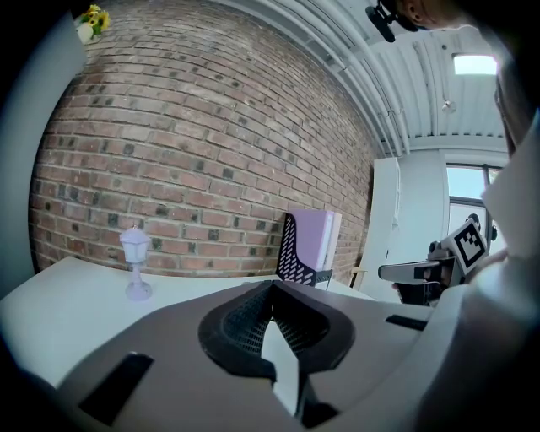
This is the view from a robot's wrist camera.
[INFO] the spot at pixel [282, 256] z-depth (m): 0.58
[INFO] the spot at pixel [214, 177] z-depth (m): 0.43
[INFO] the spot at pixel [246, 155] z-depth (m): 0.48
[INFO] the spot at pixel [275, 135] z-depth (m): 0.54
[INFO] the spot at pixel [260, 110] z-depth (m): 0.48
